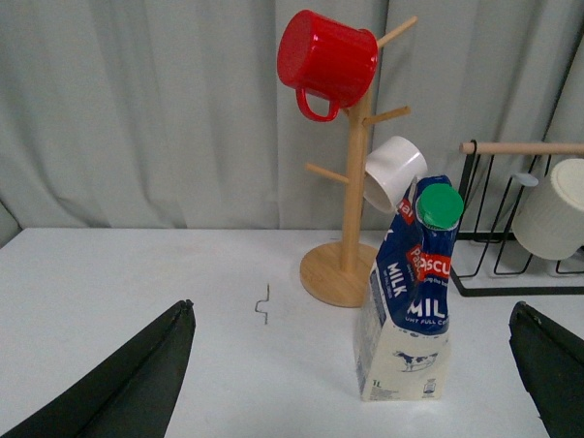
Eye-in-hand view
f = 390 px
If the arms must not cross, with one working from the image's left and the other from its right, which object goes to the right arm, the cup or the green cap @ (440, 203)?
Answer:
The green cap.
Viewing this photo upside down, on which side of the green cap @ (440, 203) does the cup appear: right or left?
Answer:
Right.
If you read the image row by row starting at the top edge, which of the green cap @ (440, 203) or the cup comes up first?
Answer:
The cup.
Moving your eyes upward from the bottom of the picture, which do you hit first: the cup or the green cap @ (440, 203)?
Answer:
The green cap.
